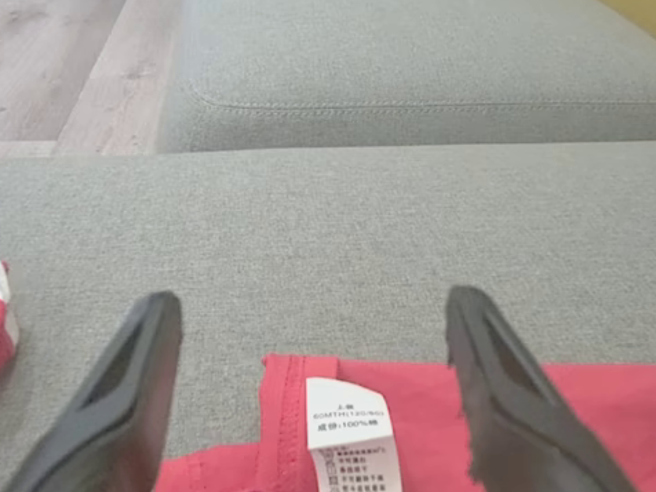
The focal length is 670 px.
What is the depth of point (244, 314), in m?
0.30
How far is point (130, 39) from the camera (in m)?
1.75
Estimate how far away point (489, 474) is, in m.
0.08
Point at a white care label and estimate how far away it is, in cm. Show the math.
Position in the image: (349, 430)
Endpoints: (314, 464), (396, 455)
Span in the image = √((396 − 314)² + (464 − 455)²) = 82 px
True span ≈ 2.5 cm
Distance from the camera = focal length × true span / span in the image = 670 × 2.5 / 82 = 20.4 cm
